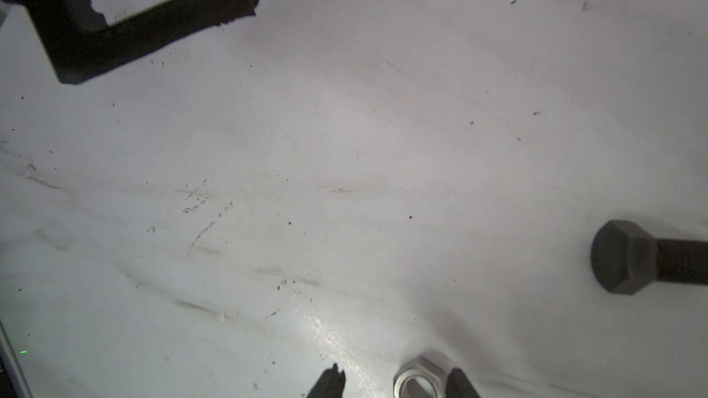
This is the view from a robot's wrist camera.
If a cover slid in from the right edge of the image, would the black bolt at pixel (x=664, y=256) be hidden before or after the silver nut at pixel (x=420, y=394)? before
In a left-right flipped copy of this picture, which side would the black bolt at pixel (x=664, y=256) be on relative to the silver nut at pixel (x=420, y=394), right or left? left
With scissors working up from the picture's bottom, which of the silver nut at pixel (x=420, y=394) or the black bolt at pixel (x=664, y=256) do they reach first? the silver nut
